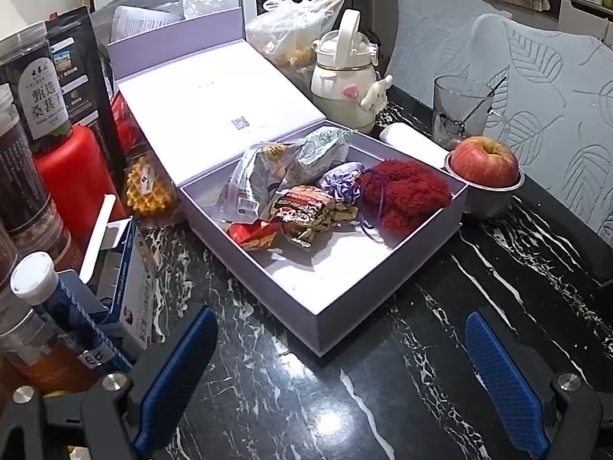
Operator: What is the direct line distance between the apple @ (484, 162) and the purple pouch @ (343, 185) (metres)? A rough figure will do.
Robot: 0.15 m
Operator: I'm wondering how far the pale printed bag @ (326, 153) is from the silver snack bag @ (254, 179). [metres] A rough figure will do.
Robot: 0.10 m
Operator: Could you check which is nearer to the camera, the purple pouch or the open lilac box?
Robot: the open lilac box
